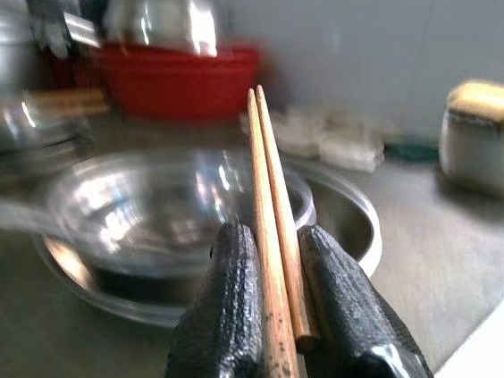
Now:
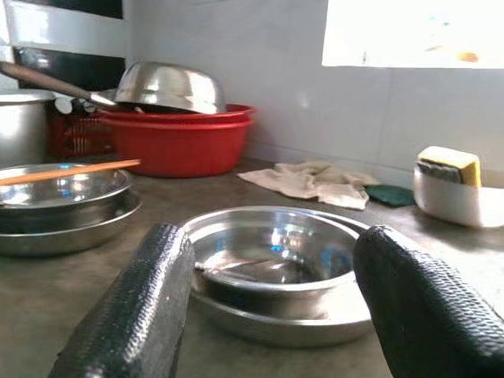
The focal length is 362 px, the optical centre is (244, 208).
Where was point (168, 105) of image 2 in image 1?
[160, 46]
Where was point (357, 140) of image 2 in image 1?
[384, 87]
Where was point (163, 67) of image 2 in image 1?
[157, 0]
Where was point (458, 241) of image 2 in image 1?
[482, 215]
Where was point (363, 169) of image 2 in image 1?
[388, 122]
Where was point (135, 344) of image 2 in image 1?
on the gripper
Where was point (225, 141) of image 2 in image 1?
[226, 88]
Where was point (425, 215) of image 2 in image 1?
[448, 180]
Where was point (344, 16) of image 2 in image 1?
out of view
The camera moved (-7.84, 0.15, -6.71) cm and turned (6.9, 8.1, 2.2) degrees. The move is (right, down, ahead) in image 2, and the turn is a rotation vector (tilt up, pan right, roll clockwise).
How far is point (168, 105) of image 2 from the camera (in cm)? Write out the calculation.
Same point in image 1: (160, 46)
Lens distortion: small
Corrected for the turn = (160, 46) rotated by (-6.9, -8.1, -2.2) degrees = (104, 94)
Parallax in x = 104 - 168 = -64 px
Pixels from centre = 104 - 244 = -140 px
Depth = (focal length · move right - pixels from centre · move ahead) / parallax = (362 · (-7.84) - (-140) · (-6.71)) / (-64) = (-2838.08 - 939.4) / (-64) = -3777.48 / (-64) = 59.0 cm
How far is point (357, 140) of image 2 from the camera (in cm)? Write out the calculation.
Same point in image 1: (384, 87)
Lens distortion: small
Corrected for the turn = (384, 87) rotated by (-6.9, -8.1, -2.2) degrees = (321, 134)
Parallax in x = 321 - 357 = -36 px
Pixels from centre = 321 - 244 = 77 px
Depth = (focal length · move right - pixels from centre · move ahead) / parallax = (362 · (-7.84) - 77 · (-6.71)) / (-36) = (-2838.08 - (-516.67)) / (-36) = -2321.41 / (-36) = 64.5 cm
